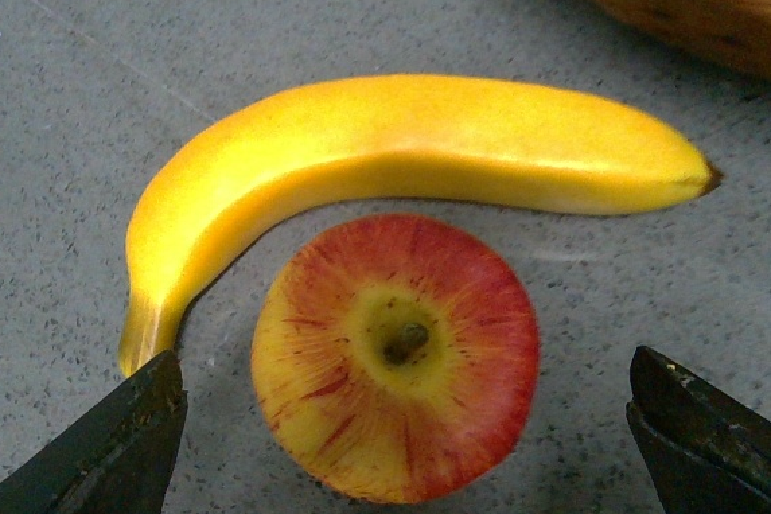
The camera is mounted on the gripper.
<question>With y measured upward from the image's bottom edge, is the y of the yellow banana located at (389, 162) greater than the y of the apple located at (394, 357)?</question>
<answer>yes</answer>
<question>A rope from the camera is just long enough to reach the apple located at (394, 357). Would it reach the yellow banana located at (389, 162) too?</question>
<answer>no</answer>
